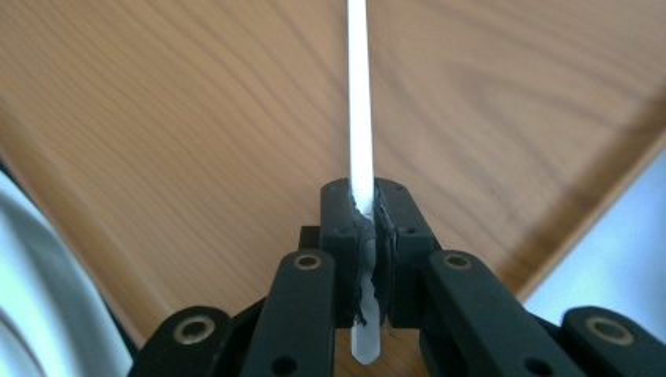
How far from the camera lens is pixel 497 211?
11.1cm

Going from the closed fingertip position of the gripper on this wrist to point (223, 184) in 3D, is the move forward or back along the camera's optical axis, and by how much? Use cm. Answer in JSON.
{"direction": "forward", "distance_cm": 1.9}

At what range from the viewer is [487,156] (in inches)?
4.51

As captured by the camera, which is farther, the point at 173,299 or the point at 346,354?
the point at 173,299

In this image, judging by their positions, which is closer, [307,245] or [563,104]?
[307,245]

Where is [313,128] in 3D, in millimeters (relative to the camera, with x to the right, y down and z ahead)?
(-7, -22, 128)

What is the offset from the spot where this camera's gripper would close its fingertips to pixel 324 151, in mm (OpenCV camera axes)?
(-12, -20, 13)

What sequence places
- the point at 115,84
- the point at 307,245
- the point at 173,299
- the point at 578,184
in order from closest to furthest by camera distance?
1. the point at 307,245
2. the point at 578,184
3. the point at 173,299
4. the point at 115,84

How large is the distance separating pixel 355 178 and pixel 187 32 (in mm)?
108

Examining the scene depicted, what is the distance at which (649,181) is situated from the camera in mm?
106

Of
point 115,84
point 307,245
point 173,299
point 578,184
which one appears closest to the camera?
point 307,245

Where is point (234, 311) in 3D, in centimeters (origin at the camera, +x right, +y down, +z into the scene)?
(-3.5, 4.4, 12.2)

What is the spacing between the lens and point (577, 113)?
11.1cm

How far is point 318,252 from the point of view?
2.91 inches

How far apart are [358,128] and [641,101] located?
9.1cm

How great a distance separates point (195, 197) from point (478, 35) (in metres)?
0.122

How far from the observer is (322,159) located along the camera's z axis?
0.410 feet

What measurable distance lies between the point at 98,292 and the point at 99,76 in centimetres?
9.5

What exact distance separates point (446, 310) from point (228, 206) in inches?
3.63

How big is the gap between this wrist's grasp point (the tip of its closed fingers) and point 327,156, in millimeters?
25

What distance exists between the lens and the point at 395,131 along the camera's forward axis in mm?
122

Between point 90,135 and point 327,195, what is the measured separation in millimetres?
121

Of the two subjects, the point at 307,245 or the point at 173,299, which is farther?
the point at 173,299

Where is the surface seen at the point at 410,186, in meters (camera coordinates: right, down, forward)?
(0.027, -0.001, 0.117)

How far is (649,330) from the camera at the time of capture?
10.1cm

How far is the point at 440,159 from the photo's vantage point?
11.7 centimetres

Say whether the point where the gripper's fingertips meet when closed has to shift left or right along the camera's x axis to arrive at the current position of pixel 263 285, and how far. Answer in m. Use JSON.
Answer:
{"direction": "left", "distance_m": 0.033}
